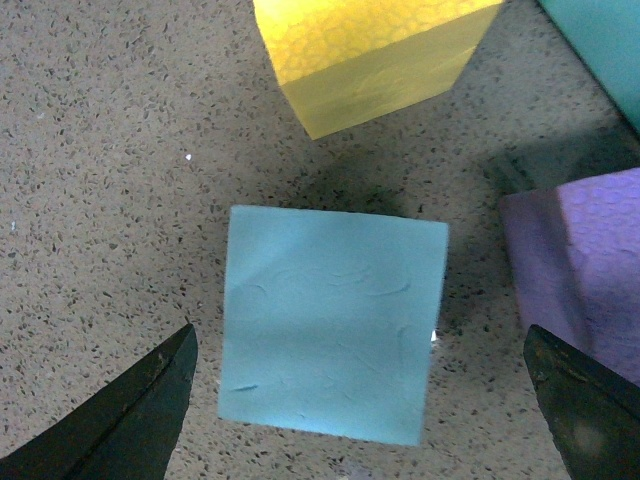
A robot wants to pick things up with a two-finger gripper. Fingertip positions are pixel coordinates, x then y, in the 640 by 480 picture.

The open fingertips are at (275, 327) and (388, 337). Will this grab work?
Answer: No

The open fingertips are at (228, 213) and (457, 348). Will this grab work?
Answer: Yes

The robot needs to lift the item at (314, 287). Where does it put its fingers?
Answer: [[220, 289], [455, 317]]

